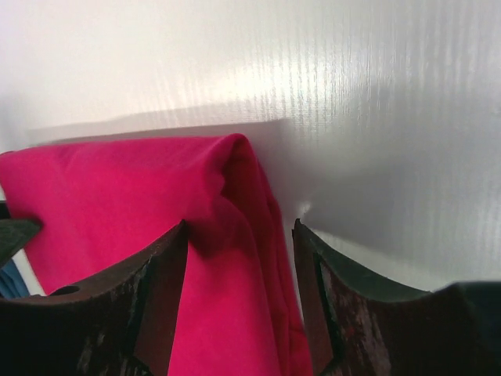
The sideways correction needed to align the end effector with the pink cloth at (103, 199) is 0.08 metres to the left.
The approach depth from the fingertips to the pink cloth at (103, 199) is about 0.03 metres.
